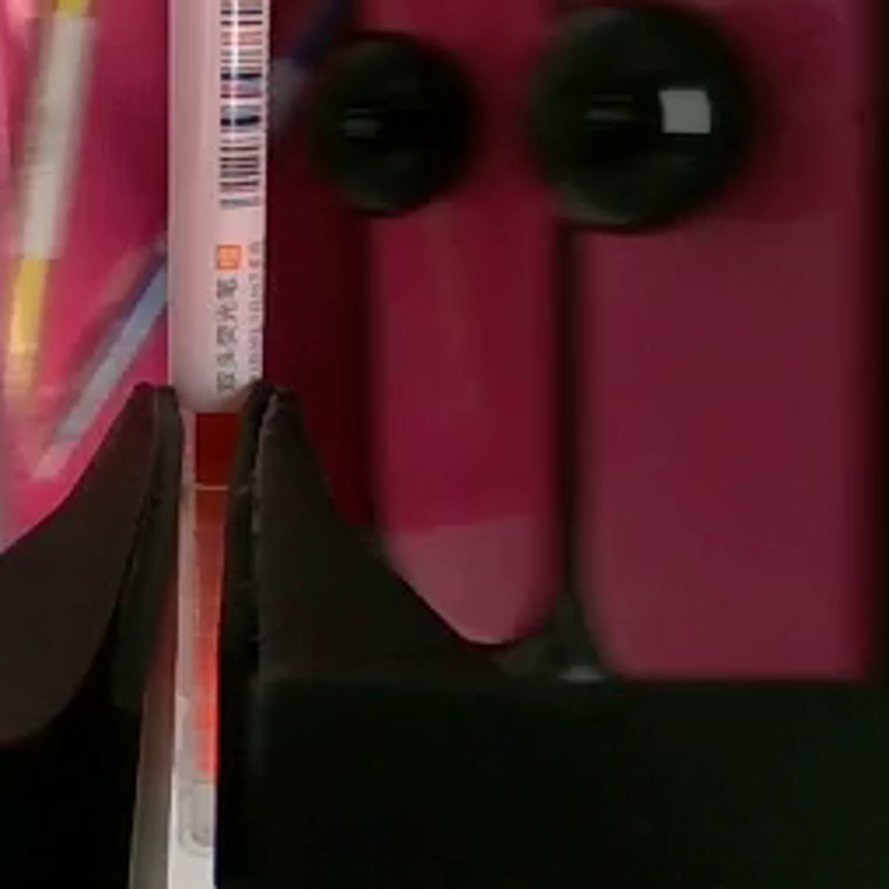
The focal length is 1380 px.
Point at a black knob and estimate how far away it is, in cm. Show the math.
Location: (638, 106)
Endpoints: (530, 113), (747, 113)
Span in pixels = 747 − 530 = 217 px
Actual span ≈ 2.6 cm
Distance = focal length × actual span ÷ span in pixels = 1380 × 2.6 ÷ 217 = 16.5 cm
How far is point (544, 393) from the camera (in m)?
0.212
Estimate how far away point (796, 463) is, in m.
0.169
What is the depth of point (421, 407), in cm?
24.2
